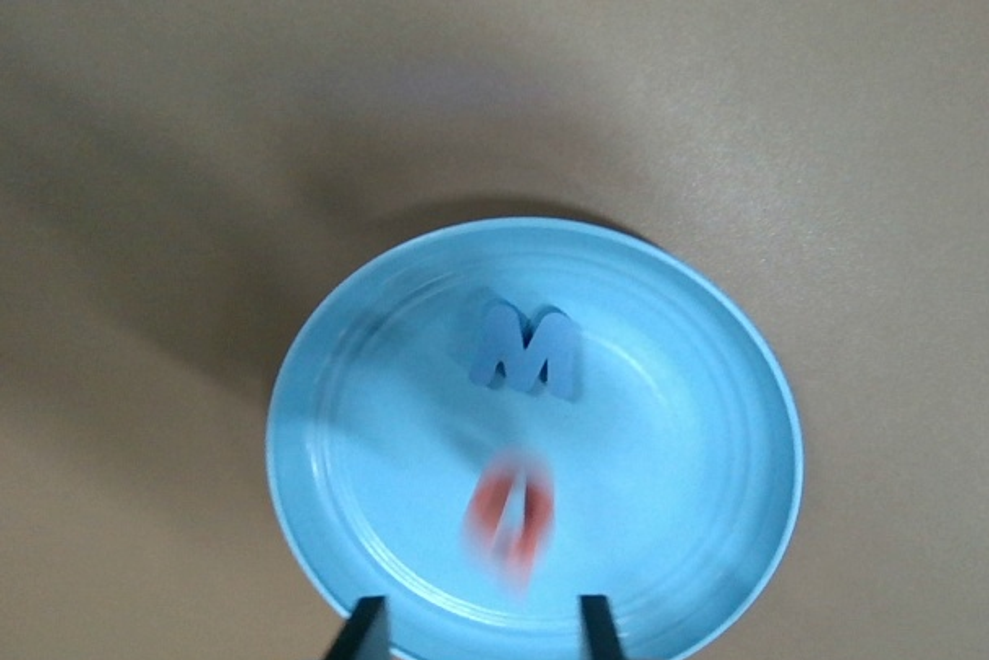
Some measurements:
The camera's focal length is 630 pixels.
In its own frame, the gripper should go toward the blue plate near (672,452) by 7 cm to the right and 3 cm up.
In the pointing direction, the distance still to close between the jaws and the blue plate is 9 cm.
